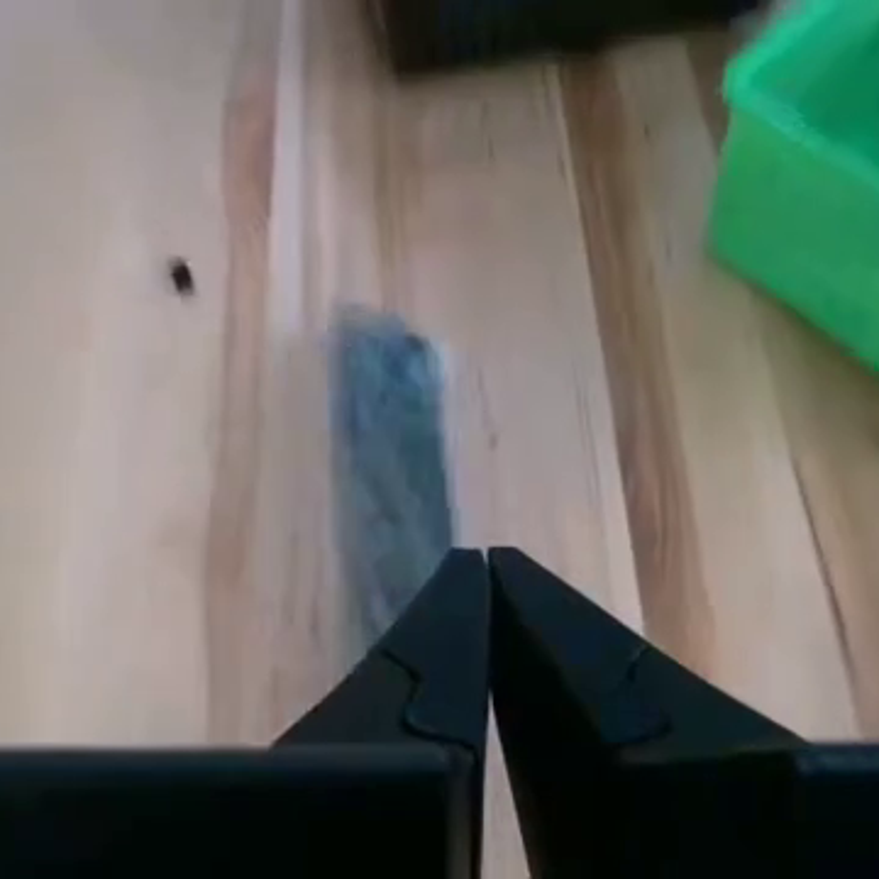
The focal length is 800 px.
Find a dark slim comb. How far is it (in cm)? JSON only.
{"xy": [394, 452], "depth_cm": 19.2}
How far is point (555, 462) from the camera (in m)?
0.194
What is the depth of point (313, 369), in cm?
20.2
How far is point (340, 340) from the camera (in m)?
0.206
